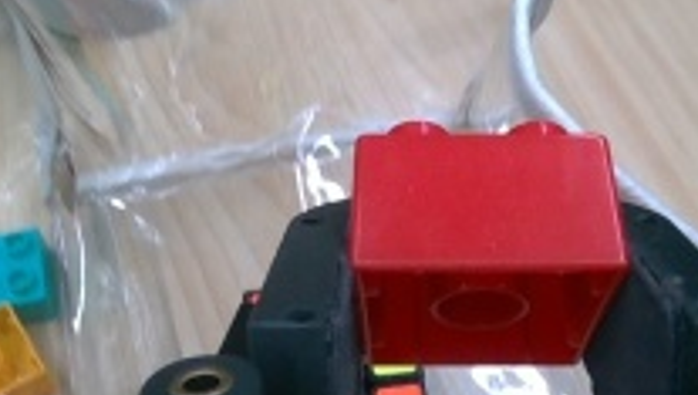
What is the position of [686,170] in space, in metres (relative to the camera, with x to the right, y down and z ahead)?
(0.175, -0.014, 0.366)

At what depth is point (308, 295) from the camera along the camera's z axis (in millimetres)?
77

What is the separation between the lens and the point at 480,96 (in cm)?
37.4

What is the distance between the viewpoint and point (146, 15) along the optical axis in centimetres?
18.2

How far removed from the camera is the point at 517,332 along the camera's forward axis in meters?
0.092

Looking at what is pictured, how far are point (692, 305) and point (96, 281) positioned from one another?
0.881 feet

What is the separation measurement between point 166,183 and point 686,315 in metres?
0.283

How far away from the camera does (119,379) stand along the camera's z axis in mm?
282

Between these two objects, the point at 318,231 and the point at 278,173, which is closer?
the point at 318,231

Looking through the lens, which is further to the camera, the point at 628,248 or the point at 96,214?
the point at 96,214

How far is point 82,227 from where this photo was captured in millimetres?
313

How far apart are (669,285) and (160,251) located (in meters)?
0.262

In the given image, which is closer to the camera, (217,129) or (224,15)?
(217,129)

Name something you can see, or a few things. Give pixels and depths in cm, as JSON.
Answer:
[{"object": "red brick", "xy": [487, 248], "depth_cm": 8.2}]

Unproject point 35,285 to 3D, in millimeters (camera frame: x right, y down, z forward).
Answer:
(-114, 32, 278)

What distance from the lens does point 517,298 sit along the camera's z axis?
89 millimetres

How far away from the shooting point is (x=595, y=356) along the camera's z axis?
9.1 cm

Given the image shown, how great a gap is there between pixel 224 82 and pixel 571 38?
194mm
